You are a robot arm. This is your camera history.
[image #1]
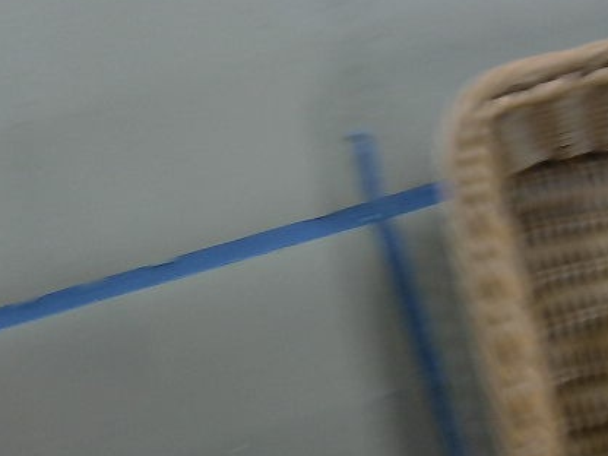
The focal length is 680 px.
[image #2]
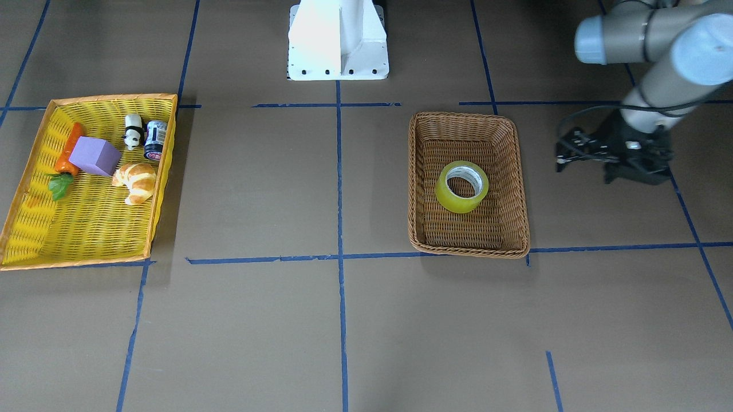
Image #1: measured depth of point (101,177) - 30.2 cm
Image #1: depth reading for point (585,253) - 28.9 cm
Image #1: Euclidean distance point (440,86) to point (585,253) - 9.6 cm
